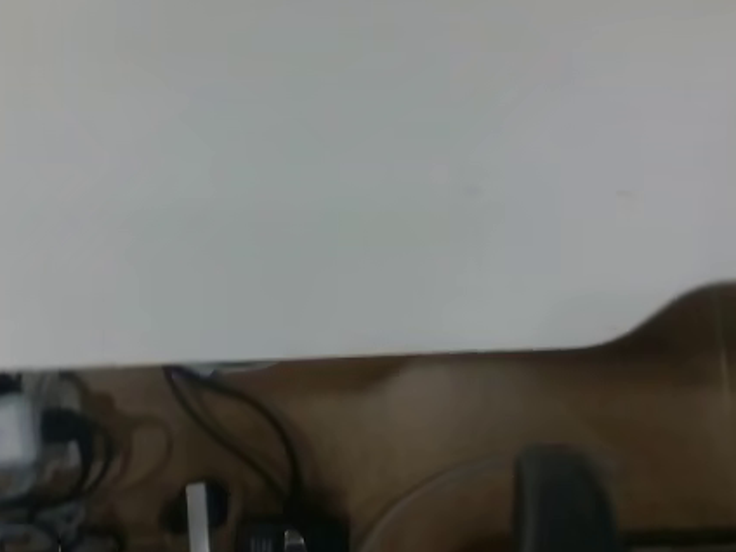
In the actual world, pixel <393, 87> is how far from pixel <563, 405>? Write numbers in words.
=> ninety-three centimetres
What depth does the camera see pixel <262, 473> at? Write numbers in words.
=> one hundred thirty centimetres
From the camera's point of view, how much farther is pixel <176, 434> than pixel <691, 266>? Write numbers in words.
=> eighty-six centimetres
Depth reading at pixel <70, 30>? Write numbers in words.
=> forty-five centimetres
